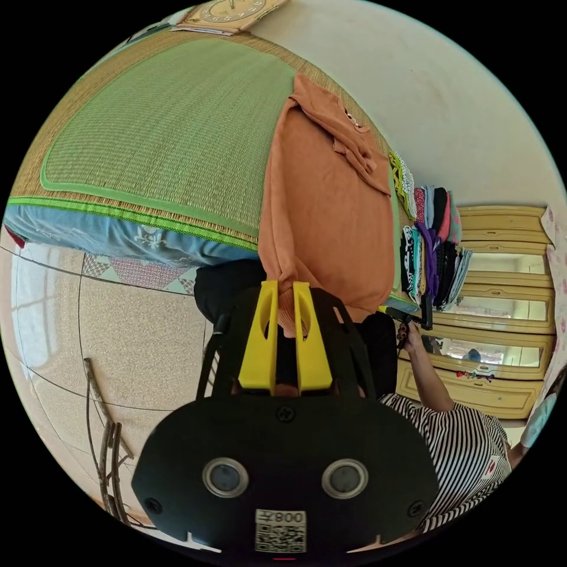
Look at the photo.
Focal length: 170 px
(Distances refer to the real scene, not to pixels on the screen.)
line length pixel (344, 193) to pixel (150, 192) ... 17.9 inches
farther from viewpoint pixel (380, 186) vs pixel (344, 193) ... Pixel (380, 186)
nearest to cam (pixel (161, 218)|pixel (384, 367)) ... Pixel (161, 218)
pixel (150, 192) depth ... 6.4 inches
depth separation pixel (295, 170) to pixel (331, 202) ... 2.6 inches
